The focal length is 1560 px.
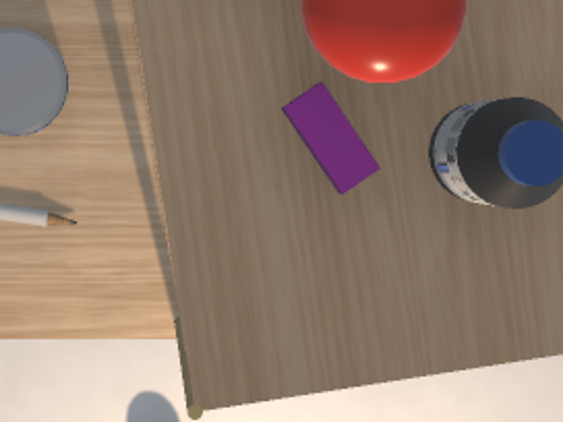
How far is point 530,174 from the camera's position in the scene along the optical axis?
712mm

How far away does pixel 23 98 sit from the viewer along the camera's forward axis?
121.0cm

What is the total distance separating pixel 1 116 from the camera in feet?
3.966

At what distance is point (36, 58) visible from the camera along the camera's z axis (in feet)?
3.967

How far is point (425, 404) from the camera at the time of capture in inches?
50.53

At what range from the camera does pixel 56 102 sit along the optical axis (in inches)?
47.72

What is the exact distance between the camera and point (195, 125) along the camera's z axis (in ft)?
2.707

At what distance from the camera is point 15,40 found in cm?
120.7

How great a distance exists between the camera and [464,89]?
0.836 m
